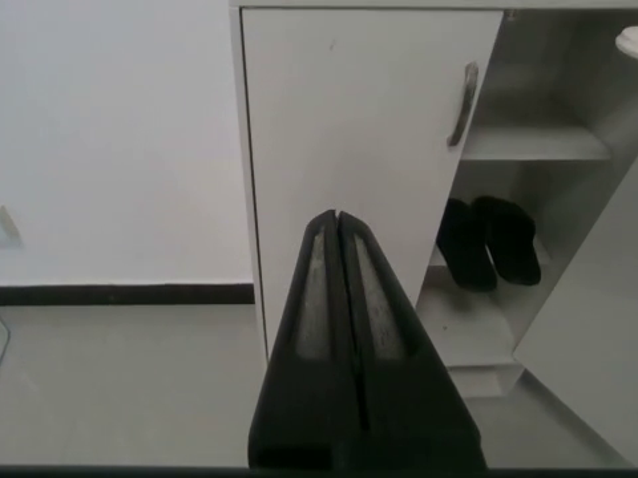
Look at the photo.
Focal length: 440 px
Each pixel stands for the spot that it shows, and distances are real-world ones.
Distance (the spot at [202, 339], the spot at [93, 328]) ... 23.4 centimetres
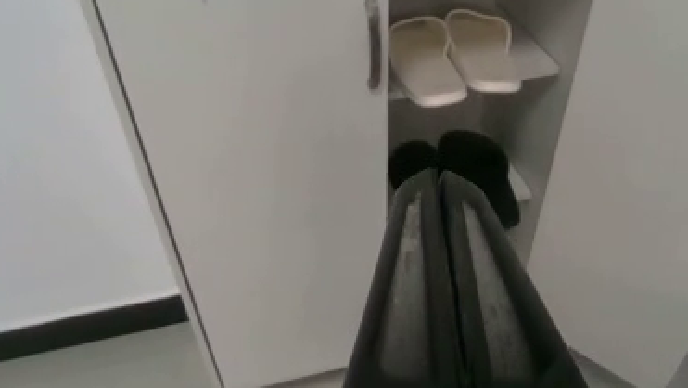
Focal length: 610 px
Distance (the spot at [39, 294], the spot at [553, 181]) ... 74.3 centimetres
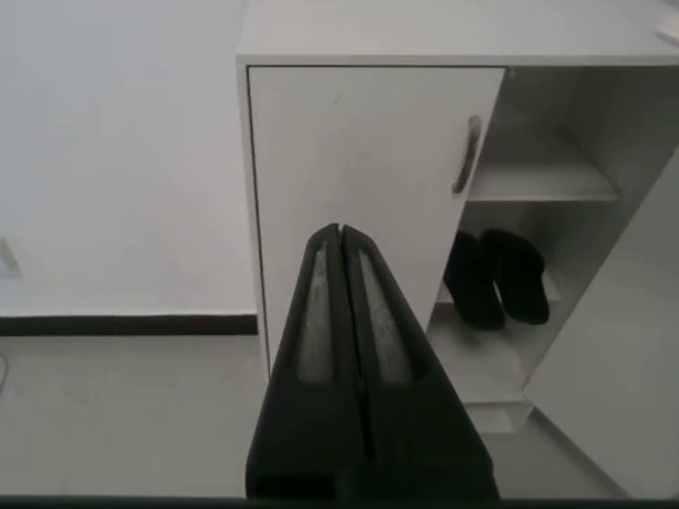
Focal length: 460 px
Distance (the spot at [545, 357], the spot at [645, 31]) ... 44.8 centimetres
